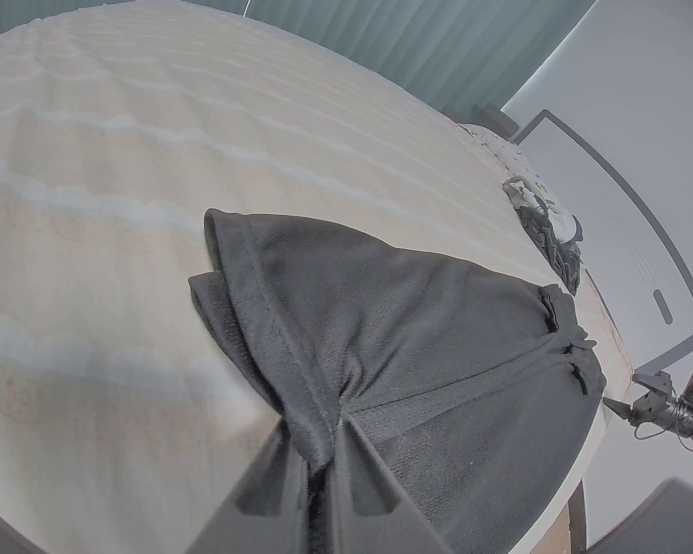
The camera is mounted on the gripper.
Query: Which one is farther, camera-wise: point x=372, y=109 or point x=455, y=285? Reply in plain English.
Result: Between point x=455, y=285 and point x=372, y=109, the one that lies farther from the camera is point x=372, y=109.
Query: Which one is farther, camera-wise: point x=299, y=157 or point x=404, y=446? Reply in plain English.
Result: Between point x=404, y=446 and point x=299, y=157, the one that lies farther from the camera is point x=299, y=157.
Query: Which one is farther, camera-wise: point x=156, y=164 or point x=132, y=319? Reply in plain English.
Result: Between point x=132, y=319 and point x=156, y=164, the one that lies farther from the camera is point x=156, y=164.
